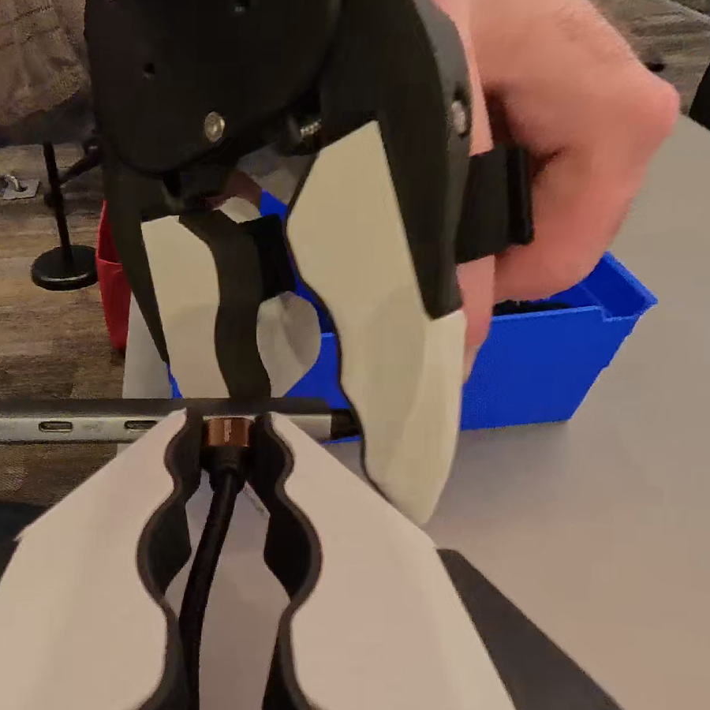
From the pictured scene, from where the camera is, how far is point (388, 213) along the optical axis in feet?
0.47

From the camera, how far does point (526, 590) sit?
1.220ft

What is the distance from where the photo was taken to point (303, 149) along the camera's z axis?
150 mm

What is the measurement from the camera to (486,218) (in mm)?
159

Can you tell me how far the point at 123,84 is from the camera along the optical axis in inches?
6.48

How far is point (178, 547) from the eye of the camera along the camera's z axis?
99 mm

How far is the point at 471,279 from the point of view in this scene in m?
0.17

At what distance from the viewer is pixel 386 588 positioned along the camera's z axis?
0.09 metres
